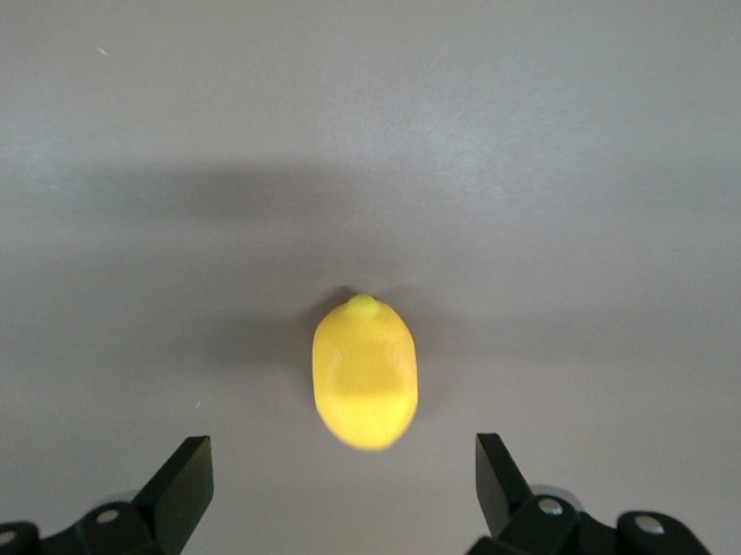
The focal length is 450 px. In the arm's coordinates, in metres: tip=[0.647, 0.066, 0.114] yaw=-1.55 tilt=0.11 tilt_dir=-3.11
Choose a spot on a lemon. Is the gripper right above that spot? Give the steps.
Lemon: at (364, 359)
Going straight down, the gripper lands at: (350, 366)
Error right in the picture: about 0.007 m
Error up in the picture: about 0.004 m
Picture right, in the arm's axes = (cos(yaw), sin(yaw)) = (cos(-1.55), sin(-1.55)) = (0.021, -1.000)
Picture up, in the arm's axes = (-sin(yaw), cos(yaw)) = (1.000, 0.021)
Move = error right * picture right + error up * picture up = 0.007 * (0.021, -1.000) + 0.004 * (1.000, 0.021) = (0.004, -0.007) m
Goal = tip + move = (0.647, 0.066) + (0.004, -0.007) = (0.651, 0.059) m
Length of the move = sqrt(0.004^2 + (-0.007)^2) = 0.008 m
Lined up (within 0.02 m)? 0.008 < 0.02, so yes
